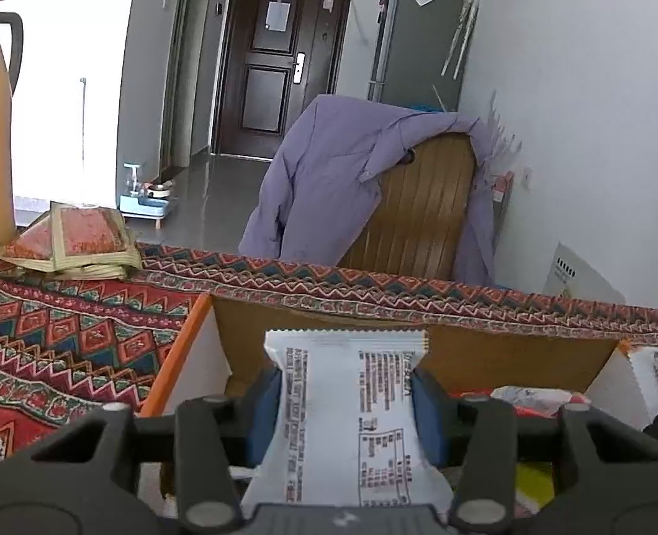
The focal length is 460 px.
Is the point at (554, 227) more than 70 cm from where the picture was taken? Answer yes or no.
Yes
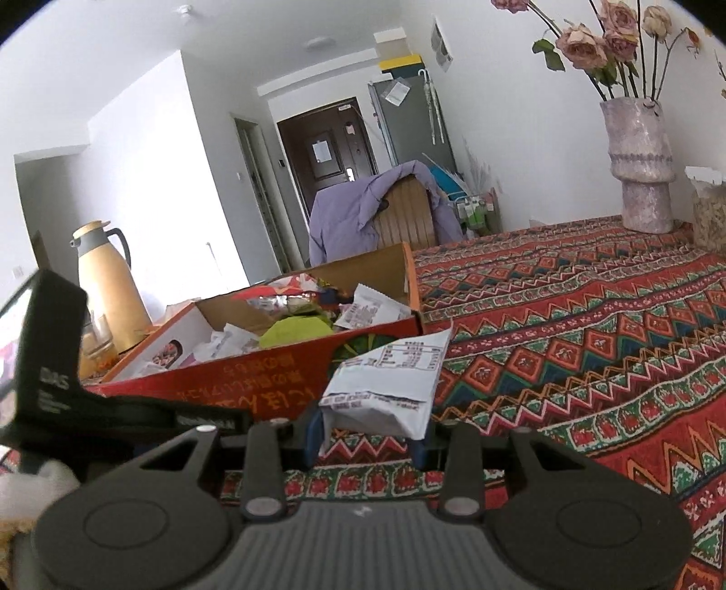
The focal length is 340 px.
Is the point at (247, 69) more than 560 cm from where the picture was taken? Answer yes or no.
No
